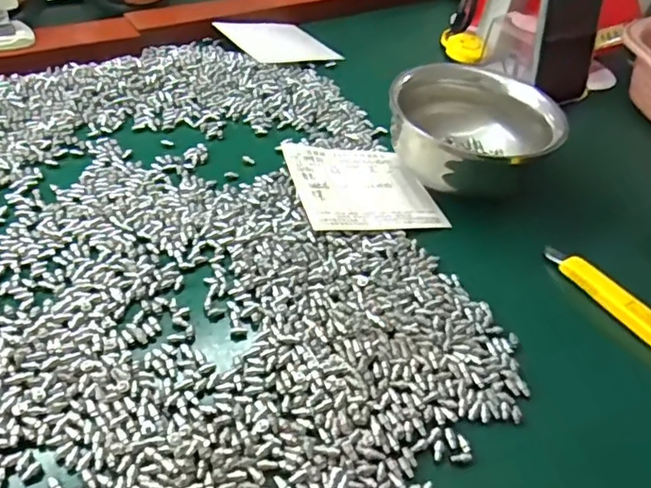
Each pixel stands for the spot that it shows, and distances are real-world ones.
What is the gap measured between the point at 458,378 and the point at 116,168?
278 millimetres

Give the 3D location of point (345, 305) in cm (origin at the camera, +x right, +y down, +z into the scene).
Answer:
(1.2, 3.7, 35.3)

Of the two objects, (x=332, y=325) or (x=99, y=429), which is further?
(x=332, y=325)

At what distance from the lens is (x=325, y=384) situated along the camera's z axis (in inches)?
12.20

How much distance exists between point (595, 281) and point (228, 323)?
23.8 centimetres

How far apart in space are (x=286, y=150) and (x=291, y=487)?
0.241 meters

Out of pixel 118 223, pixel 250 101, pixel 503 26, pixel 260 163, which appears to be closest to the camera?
pixel 118 223

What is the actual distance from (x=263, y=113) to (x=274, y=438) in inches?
11.65

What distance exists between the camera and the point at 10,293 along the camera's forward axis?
329mm

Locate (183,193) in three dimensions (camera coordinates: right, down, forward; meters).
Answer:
(-0.102, -0.036, 0.408)

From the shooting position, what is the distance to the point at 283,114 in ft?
1.627

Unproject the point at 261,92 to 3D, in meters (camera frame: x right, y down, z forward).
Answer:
(-0.058, -0.137, 0.512)

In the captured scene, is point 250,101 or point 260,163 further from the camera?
point 250,101

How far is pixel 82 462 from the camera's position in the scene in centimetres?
26.7

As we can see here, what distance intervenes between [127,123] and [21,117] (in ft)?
0.272

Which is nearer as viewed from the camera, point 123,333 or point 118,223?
point 123,333

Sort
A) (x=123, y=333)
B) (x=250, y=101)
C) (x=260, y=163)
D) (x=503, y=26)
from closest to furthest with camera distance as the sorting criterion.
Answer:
(x=123, y=333)
(x=260, y=163)
(x=250, y=101)
(x=503, y=26)

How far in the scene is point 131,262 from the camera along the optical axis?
1.170ft

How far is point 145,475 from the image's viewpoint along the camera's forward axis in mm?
265

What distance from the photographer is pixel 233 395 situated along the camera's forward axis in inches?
11.93

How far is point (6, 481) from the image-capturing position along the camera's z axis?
0.257m

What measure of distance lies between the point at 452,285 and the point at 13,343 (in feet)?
0.853

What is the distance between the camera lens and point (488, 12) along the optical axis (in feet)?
2.004
